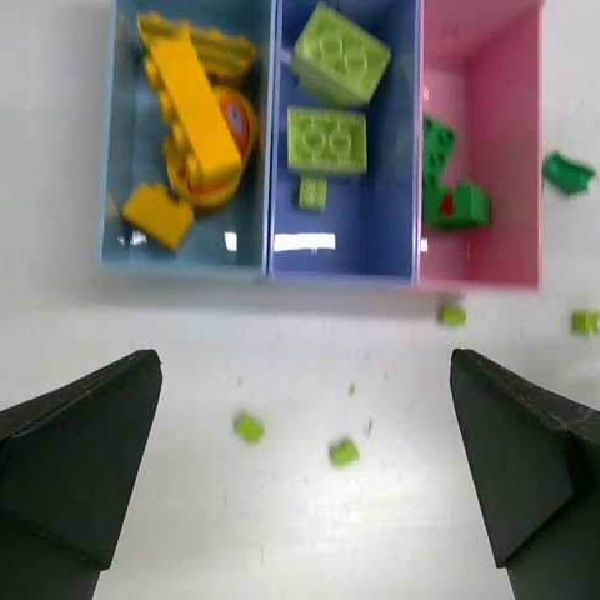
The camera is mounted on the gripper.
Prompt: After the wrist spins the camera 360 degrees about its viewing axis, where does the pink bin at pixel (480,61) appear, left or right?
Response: right

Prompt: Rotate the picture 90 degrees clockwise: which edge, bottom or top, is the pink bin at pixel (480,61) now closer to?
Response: bottom

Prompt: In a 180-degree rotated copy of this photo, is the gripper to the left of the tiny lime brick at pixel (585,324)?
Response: no

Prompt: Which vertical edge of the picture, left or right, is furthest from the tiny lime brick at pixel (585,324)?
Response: left

